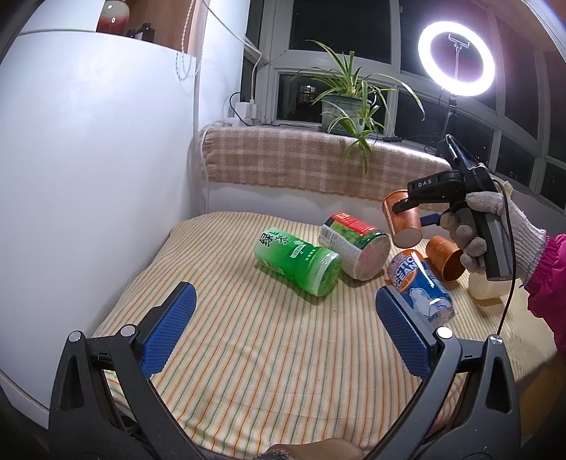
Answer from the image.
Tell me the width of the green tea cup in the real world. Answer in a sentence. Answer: The physical width of the green tea cup comes out to 5.8 centimetres.
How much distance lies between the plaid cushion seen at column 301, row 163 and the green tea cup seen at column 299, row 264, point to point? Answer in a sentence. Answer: As the crow flies, the plaid cushion to the green tea cup is 27.0 centimetres.
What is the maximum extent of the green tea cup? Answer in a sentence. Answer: The longest side of the green tea cup is approximately 12.4 centimetres.
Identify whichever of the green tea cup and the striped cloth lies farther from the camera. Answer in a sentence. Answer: Checking the green tea cup against the striped cloth, the farther from the camera turns out to be the green tea cup.
